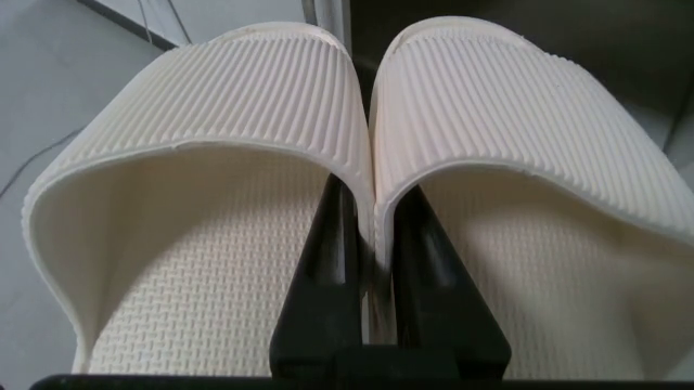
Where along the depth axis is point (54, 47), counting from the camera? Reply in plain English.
The camera is 5.0 feet from point (54, 47).

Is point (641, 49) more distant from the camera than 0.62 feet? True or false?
true

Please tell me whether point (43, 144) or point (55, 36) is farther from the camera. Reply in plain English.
Point (55, 36) lies farther out.

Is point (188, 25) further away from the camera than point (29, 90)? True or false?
false

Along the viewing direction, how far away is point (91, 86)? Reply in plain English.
It's 4.6 feet away.

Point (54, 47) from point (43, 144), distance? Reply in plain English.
~1.7 feet

